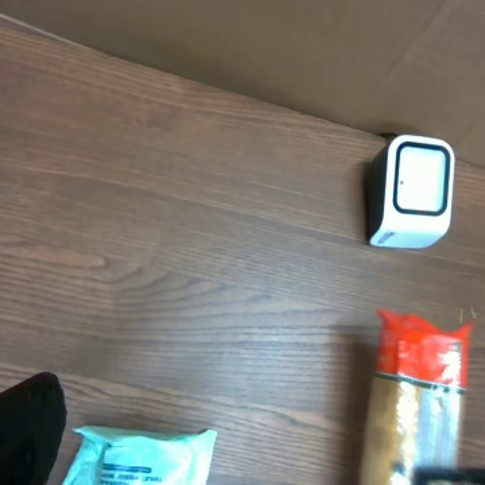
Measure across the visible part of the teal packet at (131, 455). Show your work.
Actual size ≈ 12.5 cm
Edges: (77, 455), (212, 455)
Size in the image = 212 − 77 = 135 px
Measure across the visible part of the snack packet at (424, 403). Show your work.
Actual size ≈ 8.8 cm
Edges: (370, 397), (461, 407)
Size in the image = √((461 − 370)² + (407 − 397)²) = 92 px
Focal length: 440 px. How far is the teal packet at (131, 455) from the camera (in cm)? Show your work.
Depth = focal length × actual size ÷ size in the image = 440 × 12.5 ÷ 135 = 40.7 cm
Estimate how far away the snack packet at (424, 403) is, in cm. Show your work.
Depth = focal length × actual size ÷ size in the image = 440 × 8.8 ÷ 92 = 42.1 cm
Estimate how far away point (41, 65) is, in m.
0.521
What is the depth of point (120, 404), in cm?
43.8
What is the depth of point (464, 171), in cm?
64.3
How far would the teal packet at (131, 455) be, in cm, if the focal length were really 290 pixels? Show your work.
Depth = focal length × actual size ÷ size in the image = 290 × 12.5 ÷ 135 = 26.9 cm
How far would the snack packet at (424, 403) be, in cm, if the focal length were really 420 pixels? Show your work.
Depth = focal length × actual size ÷ size in the image = 420 × 8.8 ÷ 92 = 40.2 cm
